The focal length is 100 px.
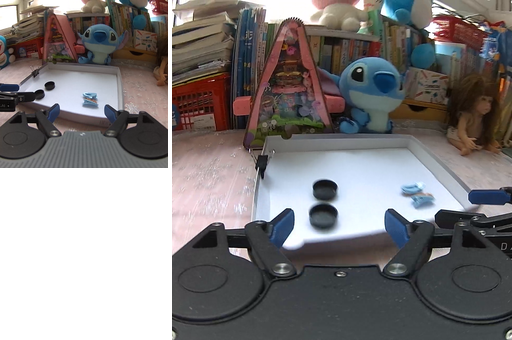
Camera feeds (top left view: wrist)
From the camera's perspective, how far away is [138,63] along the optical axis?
0.398m

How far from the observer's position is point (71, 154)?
1.56 inches

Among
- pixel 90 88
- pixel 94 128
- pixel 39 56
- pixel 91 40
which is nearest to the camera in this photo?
pixel 94 128

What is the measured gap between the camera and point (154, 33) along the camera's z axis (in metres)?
0.325

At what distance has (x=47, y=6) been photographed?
396 millimetres

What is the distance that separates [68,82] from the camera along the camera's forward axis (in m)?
0.320

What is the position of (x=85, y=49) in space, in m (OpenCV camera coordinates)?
(0.008, -0.148, 0.392)

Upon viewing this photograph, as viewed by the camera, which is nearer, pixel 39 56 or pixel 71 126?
pixel 71 126

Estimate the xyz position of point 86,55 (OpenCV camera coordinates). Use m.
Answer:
(0.011, -0.120, 0.402)

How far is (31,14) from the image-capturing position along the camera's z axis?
0.462 metres

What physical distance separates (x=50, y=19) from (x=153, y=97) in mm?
466

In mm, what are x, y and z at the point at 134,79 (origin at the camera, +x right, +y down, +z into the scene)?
(188, -15, 325)

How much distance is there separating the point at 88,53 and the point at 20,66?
1.303 feet

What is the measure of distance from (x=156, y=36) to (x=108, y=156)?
517 mm

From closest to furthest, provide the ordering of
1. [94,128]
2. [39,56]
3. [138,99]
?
[94,128], [138,99], [39,56]

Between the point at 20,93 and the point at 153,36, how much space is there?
1.778 feet

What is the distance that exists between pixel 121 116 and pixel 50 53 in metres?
0.415

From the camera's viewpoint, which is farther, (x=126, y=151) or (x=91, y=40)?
(x=91, y=40)

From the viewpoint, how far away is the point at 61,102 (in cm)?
24.5

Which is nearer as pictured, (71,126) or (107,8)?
(71,126)

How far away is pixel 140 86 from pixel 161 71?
12.9 cm

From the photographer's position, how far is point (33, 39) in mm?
450

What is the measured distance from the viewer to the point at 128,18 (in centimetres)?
37.0
